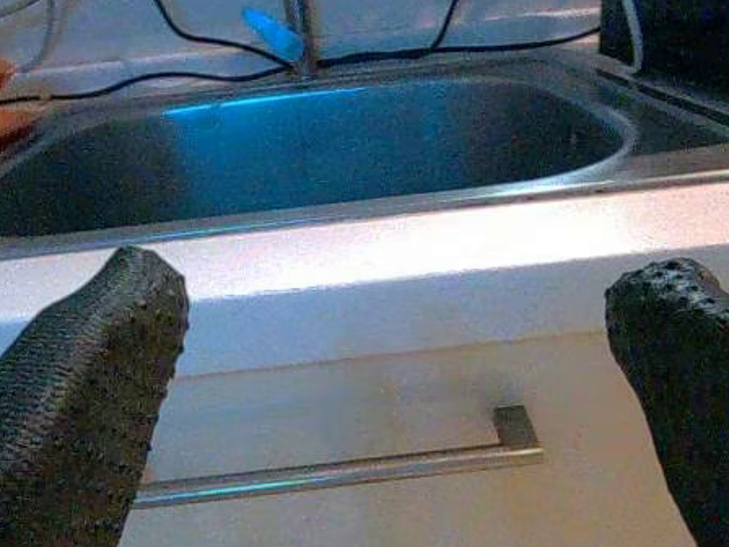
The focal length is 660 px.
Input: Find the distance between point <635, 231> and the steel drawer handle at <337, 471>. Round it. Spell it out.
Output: sixteen centimetres
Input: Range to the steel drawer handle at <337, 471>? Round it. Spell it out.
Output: twenty-nine centimetres
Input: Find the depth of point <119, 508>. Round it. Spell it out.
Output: eight centimetres
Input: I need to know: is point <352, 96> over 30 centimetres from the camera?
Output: yes
